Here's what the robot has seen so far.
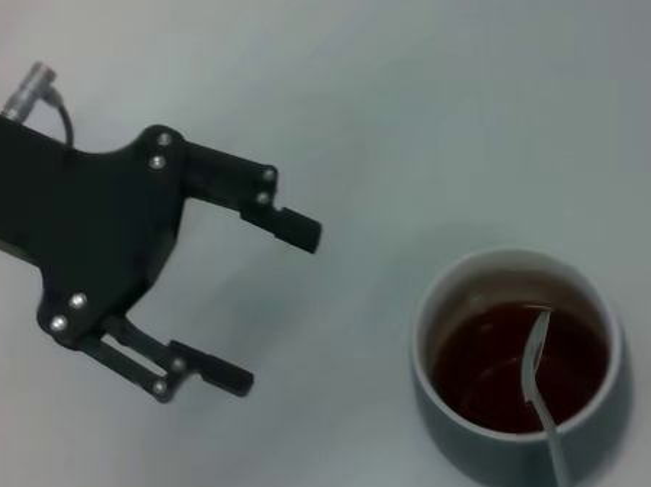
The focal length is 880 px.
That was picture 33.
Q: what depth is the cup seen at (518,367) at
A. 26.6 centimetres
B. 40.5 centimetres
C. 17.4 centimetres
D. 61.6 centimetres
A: B.
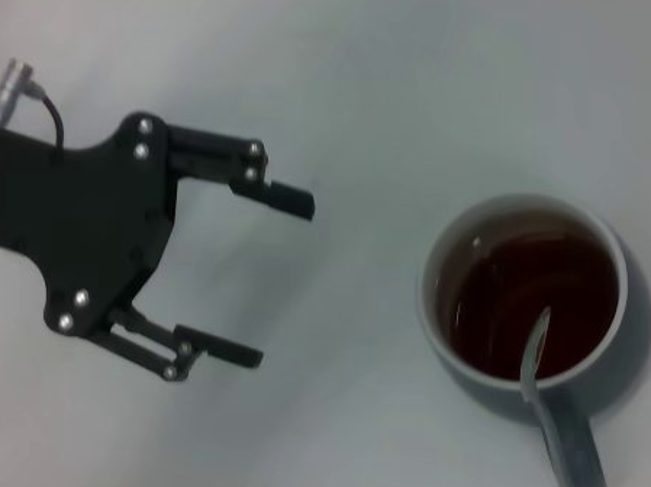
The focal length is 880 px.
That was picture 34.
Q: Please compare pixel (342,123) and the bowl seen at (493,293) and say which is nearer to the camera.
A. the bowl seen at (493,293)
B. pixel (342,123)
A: A.
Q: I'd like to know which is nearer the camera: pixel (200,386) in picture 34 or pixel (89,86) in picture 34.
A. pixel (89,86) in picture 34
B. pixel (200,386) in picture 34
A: B.
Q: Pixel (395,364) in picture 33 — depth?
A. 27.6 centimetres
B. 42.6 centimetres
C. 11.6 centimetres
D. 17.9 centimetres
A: B.
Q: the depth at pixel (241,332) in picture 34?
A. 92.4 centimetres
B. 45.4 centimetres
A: B.
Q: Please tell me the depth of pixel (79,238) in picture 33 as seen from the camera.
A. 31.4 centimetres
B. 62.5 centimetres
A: A.
